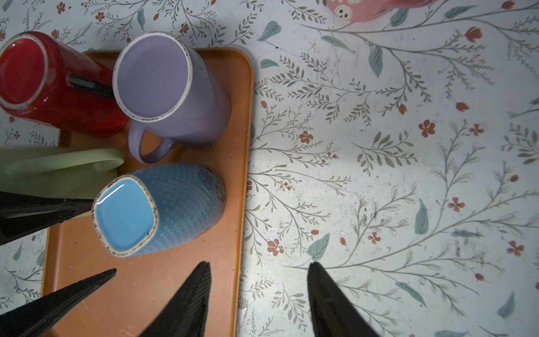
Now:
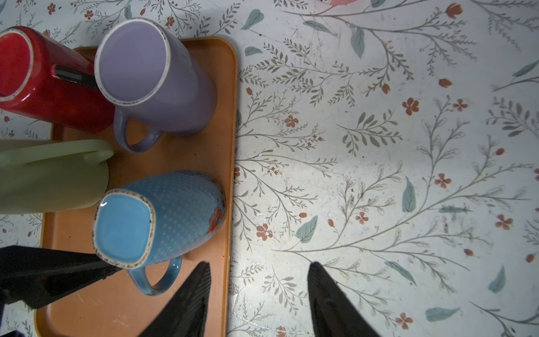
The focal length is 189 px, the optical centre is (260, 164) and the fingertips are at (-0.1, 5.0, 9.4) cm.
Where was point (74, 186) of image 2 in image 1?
[84, 195]
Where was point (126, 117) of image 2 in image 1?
[142, 130]
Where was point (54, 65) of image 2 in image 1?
[69, 74]
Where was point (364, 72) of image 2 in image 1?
[381, 92]
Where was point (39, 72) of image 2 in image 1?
[53, 80]
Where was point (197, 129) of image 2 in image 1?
[210, 140]
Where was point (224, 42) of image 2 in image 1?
[240, 53]
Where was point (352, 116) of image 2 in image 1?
[368, 135]
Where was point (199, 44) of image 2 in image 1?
[214, 54]
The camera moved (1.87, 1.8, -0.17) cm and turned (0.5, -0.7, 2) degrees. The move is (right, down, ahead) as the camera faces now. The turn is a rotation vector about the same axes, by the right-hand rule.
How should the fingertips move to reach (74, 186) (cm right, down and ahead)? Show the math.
In image 1: (84, 195)
Lens distortion: small
Without the rotation = (84, 195) rotated by (-0.5, 0.7, -2) degrees = (89, 202)
Shift in y = 202 − 186 = 16 px
Pixels from centre = 202 − 164 = 38 px
Depth = (focal length × move down − pixels from centre × move ahead) / shift = (189 × 1.8 − 38 × (-0.17)) / 16 = (340.2 − (-6.46)) / 16 = 346.66 / 16 = 21.7 cm
Right of the camera = (x − centre x) × depth / focal length = (74 − 260) × 21.7 / 189 = -21.4 cm
Down from the camera = (y − centre y) × depth / focal length = (186 − 164) × 21.7 / 189 = 2.5 cm
Offset = (right, down, depth) − fingertips = (-21.4, 2.5, 21.7) − (-0.1, 5.0, 9.4) = (-21.3, -2.5, 12.3) cm
Would the fingertips close on that exact spot? no
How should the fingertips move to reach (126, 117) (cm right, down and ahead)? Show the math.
In image 1: (142, 130)
Lens distortion: small
Without the rotation = (142, 130) rotated by (-0.5, 0.7, -2) degrees = (144, 136)
Shift in y = 136 − 117 = 19 px
Pixels from centre = 136 − 164 = -28 px
Depth = (focal length × move down − pixels from centre × move ahead) / shift = (189 × 1.8 − (-28) × (-0.17)) / 19 = (340.2 − 4.76) / 19 = 335.44 / 19 = 17.7 cm
Right of the camera ≈ -12.5 cm
Down from the camera ≈ -4.1 cm
Offset = (right, down, depth) − fingertips = (-12.5, -4.1, 17.7) − (-0.1, 5.0, 9.4) = (-12.4, -9.1, 8.3) cm
Would the fingertips close on that exact spot? no
